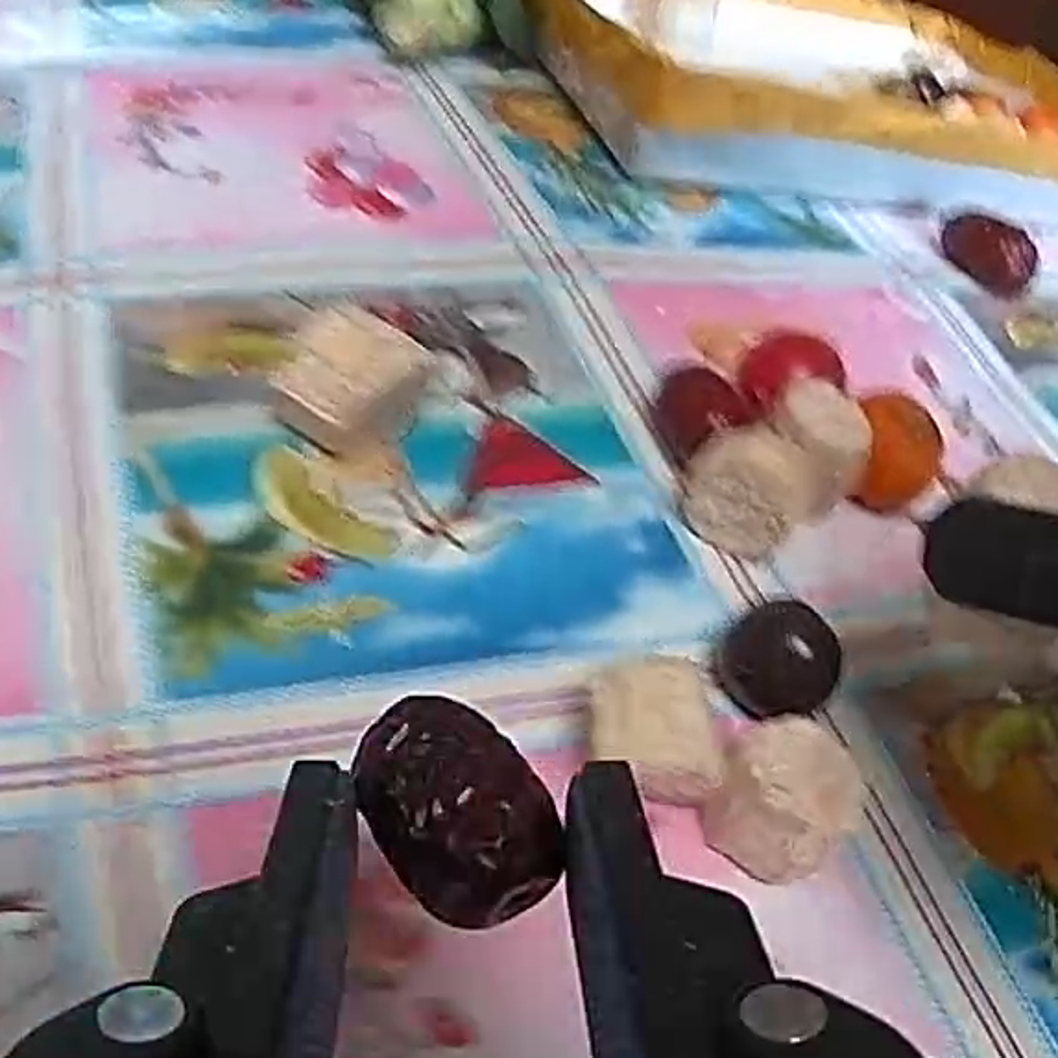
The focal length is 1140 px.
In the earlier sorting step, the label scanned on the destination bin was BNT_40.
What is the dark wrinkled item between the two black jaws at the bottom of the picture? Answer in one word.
Date
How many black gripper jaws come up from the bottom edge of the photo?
There are two black gripper jaws.
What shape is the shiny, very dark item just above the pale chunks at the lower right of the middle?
Round, like a ball
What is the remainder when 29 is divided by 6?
The remainder is 5.
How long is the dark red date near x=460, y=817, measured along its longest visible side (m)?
0.03 m.
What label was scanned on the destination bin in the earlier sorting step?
The label scanned on the destination bin was BNT_40.
